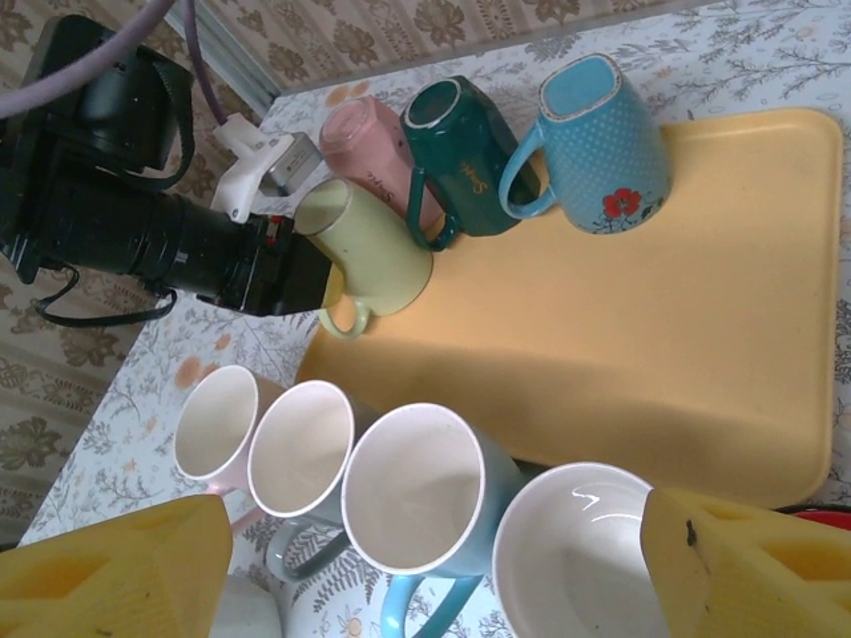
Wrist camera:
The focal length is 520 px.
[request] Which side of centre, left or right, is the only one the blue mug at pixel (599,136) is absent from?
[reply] left
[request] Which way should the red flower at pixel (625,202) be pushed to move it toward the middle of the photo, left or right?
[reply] left
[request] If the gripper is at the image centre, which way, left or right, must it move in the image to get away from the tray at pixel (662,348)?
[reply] left
